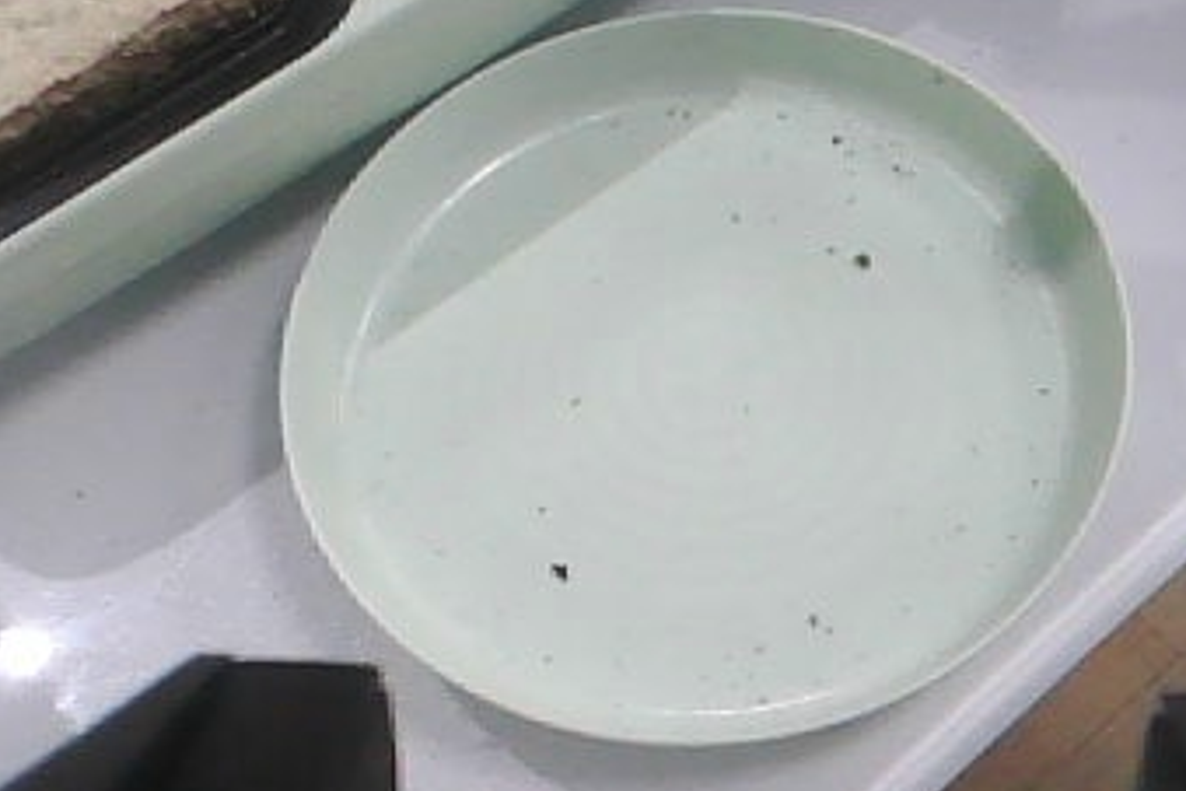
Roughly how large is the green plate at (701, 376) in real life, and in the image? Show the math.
True size ≈ 18.3 cm
Edge pixels: (285, 379), (1128, 379)
Size in pixels = 1128 − 285 = 843 px
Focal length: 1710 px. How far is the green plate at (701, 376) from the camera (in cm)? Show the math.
Depth = focal length × true size ÷ size in pixels = 1710 × 18.3 ÷ 843 = 37.1 cm
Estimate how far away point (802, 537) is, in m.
0.368
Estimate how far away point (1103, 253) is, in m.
0.381
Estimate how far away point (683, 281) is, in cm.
40.1
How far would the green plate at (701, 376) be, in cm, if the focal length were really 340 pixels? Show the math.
Depth = focal length × true size ÷ size in pixels = 340 × 18.3 ÷ 843 = 7.4 cm
